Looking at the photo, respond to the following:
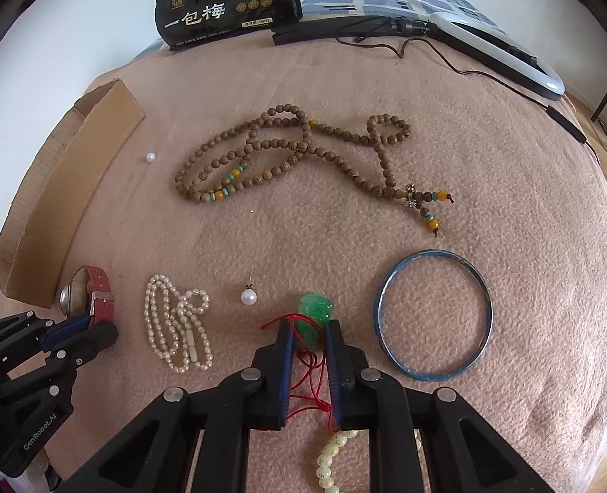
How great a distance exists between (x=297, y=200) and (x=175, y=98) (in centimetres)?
22.1

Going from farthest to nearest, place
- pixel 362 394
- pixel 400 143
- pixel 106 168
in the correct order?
pixel 106 168, pixel 400 143, pixel 362 394

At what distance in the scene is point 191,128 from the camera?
19.7 centimetres

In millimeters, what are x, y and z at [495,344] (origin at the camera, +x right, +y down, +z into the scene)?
(107, 53, 102)

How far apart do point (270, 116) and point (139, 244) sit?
0.138m

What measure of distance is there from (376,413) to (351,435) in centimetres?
6.0

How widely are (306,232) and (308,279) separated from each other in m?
0.027

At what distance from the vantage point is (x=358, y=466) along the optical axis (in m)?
0.091

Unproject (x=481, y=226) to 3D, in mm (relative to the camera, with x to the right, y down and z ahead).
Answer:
(110, -14, 127)

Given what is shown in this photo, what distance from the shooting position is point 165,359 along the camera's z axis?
0.123 meters

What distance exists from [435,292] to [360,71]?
213 millimetres

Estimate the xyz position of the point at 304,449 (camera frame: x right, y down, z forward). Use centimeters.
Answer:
(0.1, 10.4, 9.9)

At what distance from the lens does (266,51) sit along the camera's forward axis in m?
0.241

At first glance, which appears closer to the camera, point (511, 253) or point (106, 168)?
point (511, 253)

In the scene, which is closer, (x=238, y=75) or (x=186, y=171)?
(x=186, y=171)

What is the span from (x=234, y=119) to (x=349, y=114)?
0.096 meters

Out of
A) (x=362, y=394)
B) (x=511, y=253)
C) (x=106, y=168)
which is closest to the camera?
(x=362, y=394)

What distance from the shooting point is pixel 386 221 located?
0.450 feet

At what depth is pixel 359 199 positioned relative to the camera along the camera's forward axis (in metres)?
0.144

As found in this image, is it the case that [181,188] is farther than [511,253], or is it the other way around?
[181,188]

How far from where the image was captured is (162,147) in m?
0.195

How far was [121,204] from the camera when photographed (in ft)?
0.583

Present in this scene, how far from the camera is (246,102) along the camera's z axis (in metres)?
0.198
